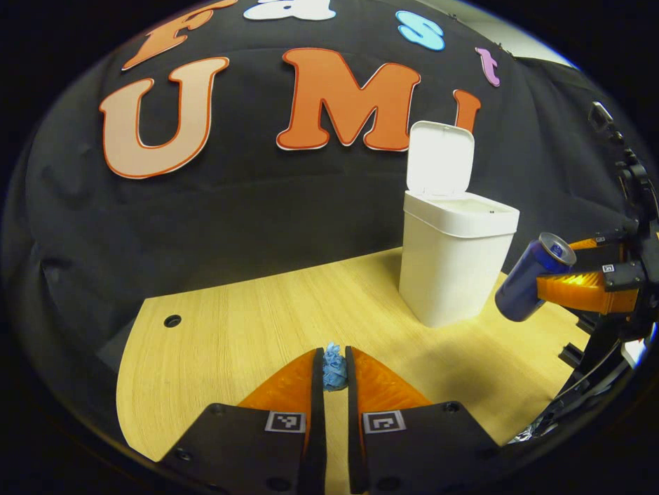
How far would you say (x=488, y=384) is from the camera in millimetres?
258

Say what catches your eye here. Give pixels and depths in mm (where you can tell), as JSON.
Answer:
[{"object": "blue crumpled paper", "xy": [335, 368]}, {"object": "wooden desktop", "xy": [235, 333], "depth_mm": 432}]

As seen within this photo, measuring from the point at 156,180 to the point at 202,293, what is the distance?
1.212ft

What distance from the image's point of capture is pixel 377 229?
646mm

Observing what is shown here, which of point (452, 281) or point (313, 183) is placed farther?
point (313, 183)

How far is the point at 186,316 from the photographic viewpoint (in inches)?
18.43

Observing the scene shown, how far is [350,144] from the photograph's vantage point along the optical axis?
1.530ft

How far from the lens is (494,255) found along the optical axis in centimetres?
33.9

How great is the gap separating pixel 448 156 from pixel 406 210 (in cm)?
19.1

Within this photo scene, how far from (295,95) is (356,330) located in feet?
1.880

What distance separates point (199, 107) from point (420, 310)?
0.664 meters

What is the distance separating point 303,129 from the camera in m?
0.410

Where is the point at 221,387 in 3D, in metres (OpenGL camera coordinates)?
(-0.197, -0.283, -0.296)

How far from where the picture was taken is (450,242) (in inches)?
13.02

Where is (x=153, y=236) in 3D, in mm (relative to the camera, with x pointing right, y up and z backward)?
(-415, 32, -410)

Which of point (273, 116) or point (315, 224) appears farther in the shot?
point (315, 224)

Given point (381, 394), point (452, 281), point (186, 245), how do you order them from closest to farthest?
point (381, 394) < point (452, 281) < point (186, 245)

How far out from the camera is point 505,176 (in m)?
0.713
